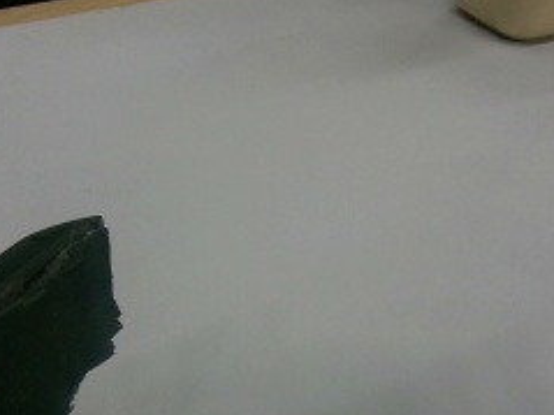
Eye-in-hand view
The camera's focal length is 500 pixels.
Camera distance of the spot at column 476, row 130 in cm? Digits only.
24.4
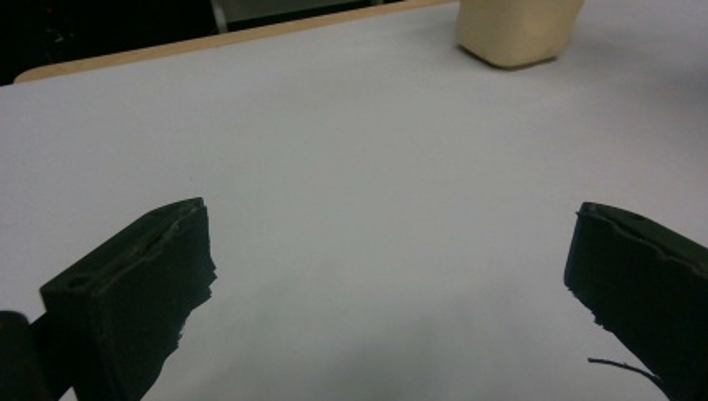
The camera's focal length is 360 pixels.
Camera distance of the spot at column 683, row 259 in cm? Digits only.
6.3
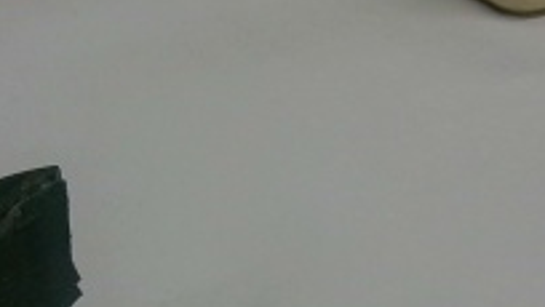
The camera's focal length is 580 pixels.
Camera distance of the spot at column 404, row 124 in cm? Digits only.
25.2
